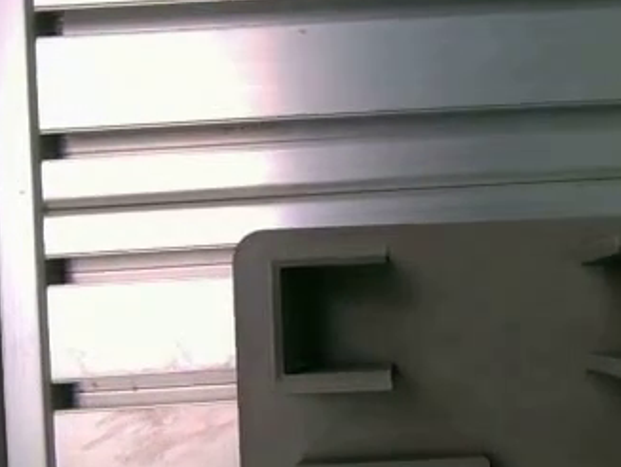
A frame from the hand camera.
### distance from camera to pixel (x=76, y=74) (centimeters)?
The depth is 26 cm.

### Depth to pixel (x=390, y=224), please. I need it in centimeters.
Somewhere near 24 cm.

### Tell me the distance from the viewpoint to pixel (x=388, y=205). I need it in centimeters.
The camera is 24 cm from pixel (x=388, y=205).

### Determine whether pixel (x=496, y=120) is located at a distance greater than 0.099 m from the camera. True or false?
True.

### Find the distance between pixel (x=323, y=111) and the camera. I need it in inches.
Maybe 10 in.

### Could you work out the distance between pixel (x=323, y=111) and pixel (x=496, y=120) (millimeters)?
Estimated: 56 mm.

